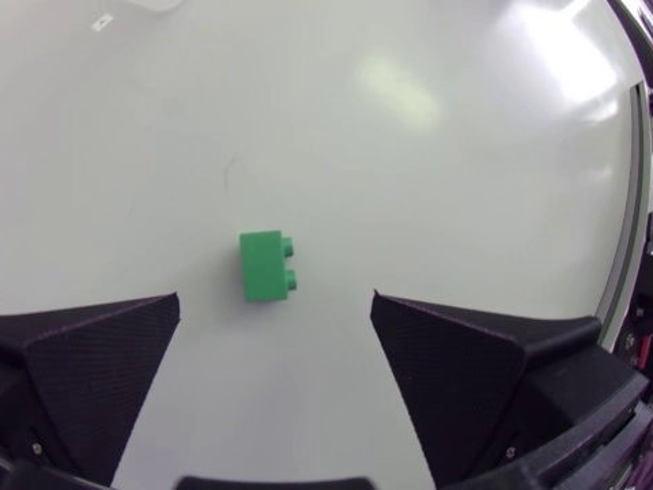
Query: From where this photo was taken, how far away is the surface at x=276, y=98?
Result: About 6.8 inches.
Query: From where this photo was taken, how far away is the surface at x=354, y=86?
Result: About 7.1 inches.
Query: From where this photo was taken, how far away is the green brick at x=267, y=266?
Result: About 5.3 inches.
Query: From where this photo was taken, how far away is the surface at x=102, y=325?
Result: About 2.2 inches.
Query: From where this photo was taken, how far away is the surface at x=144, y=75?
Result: About 6.3 inches.
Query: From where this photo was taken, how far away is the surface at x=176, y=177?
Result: About 6.3 inches.
